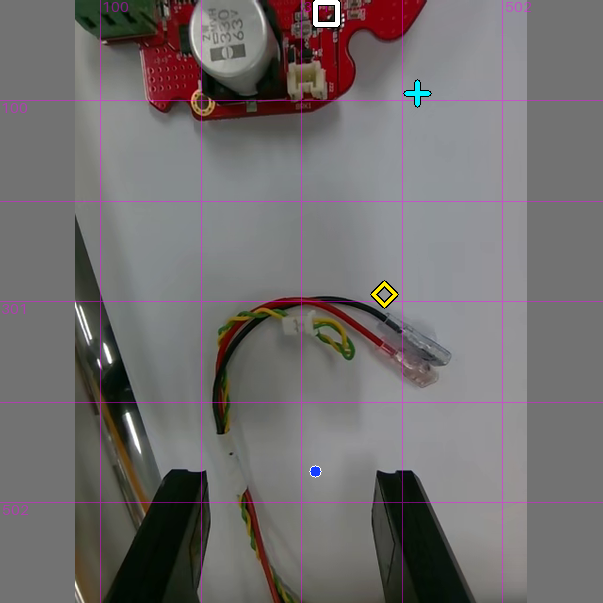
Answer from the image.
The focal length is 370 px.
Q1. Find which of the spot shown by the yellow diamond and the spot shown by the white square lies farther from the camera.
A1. the spot shown by the yellow diamond

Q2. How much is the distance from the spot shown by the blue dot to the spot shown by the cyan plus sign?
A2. 11.9 cm

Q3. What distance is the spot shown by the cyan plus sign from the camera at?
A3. 9.6 cm

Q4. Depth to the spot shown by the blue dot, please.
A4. 12.6 cm

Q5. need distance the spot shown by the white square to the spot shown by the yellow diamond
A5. 7.1 cm

